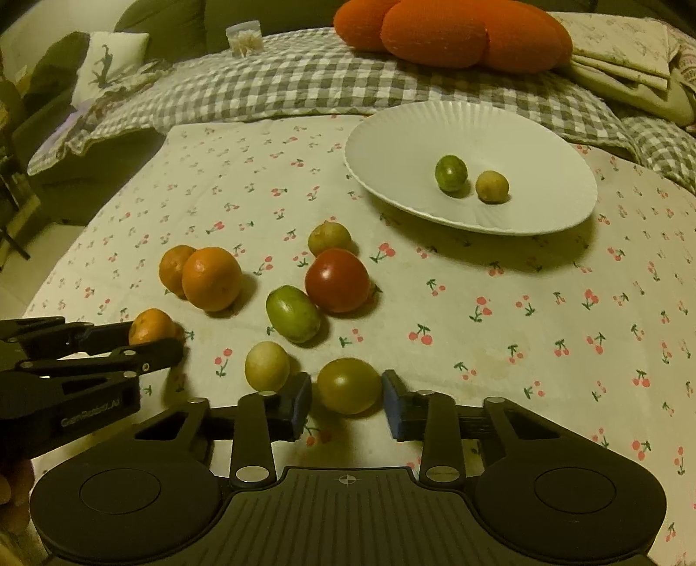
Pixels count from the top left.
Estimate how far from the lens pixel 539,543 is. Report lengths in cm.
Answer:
That's 3.4 cm.
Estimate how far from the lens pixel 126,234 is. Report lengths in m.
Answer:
Close to 0.286 m.
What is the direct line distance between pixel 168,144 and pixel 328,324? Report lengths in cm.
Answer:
About 42.4 cm, straight-line.
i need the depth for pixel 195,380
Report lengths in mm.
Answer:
Roughly 183 mm from the viewpoint.
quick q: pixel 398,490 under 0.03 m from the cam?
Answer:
No
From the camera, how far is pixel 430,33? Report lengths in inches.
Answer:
Maybe 10.4 in.
